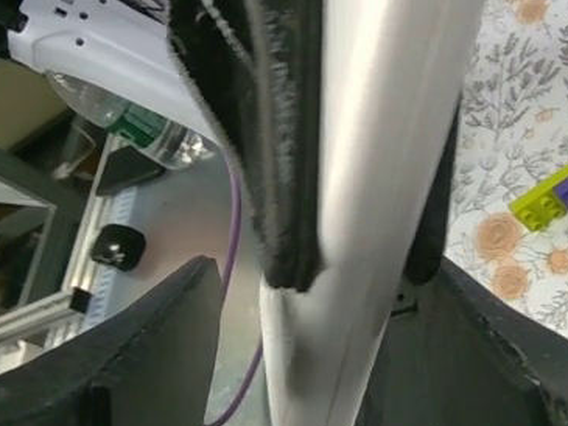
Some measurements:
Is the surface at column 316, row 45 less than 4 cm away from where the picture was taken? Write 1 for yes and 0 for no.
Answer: 0
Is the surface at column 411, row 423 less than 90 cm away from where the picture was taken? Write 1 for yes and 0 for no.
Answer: 1
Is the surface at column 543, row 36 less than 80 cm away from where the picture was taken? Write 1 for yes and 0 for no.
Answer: 1
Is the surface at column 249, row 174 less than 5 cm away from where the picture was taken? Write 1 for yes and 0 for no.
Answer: 0
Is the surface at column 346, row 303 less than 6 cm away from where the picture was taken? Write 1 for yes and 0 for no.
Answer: 0
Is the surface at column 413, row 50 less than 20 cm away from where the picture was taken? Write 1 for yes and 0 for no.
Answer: 1
